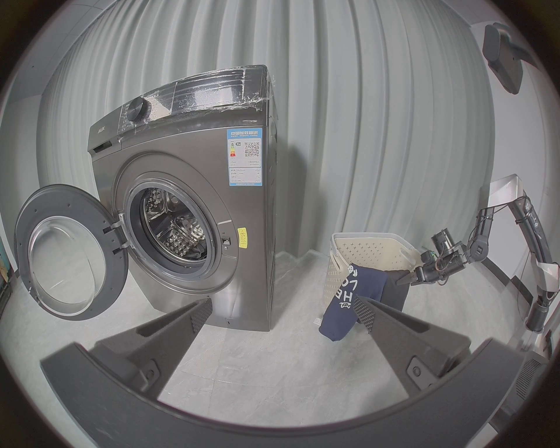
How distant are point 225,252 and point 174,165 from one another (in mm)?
241

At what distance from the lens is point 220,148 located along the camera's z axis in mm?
261

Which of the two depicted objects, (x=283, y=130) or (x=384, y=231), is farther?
(x=384, y=231)

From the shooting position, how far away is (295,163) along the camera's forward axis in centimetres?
79.9

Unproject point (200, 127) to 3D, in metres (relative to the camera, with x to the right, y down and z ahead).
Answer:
(-0.154, -0.185, 0.241)

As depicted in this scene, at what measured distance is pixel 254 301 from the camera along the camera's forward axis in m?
0.45

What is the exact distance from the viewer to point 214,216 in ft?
1.10

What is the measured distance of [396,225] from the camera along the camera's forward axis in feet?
3.18

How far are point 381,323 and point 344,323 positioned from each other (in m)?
0.52

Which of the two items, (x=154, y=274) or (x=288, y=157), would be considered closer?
(x=154, y=274)

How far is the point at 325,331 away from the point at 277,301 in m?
0.29

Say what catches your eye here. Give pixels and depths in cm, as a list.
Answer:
- grey washing machine [192, 193]: 31.2 cm

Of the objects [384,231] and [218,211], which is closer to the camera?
[218,211]

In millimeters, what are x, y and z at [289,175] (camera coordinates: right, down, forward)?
(53, -278, 856)

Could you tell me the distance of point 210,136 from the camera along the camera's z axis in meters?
0.25

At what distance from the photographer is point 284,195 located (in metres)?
0.90

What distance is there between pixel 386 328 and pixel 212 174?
0.33m

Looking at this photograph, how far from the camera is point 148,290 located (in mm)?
492
